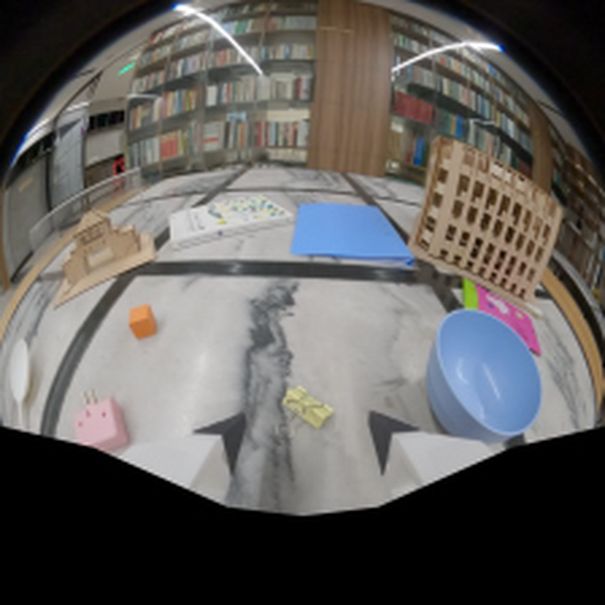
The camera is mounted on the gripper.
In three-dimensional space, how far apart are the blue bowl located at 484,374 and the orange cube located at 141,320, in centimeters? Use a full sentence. The orange cube located at 141,320 lies at a distance from the blue bowl located at 484,374 of about 41.3 centimeters.
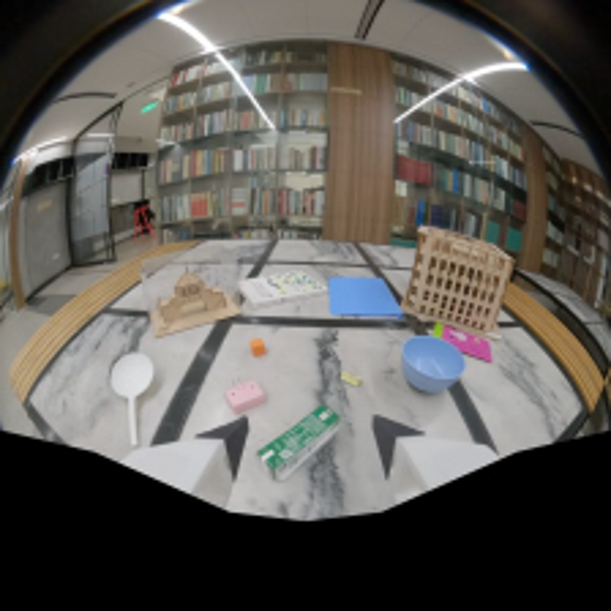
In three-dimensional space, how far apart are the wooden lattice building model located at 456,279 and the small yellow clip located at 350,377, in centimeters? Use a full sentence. The small yellow clip located at 350,377 lies at a distance from the wooden lattice building model located at 456,279 of about 47.5 centimeters.
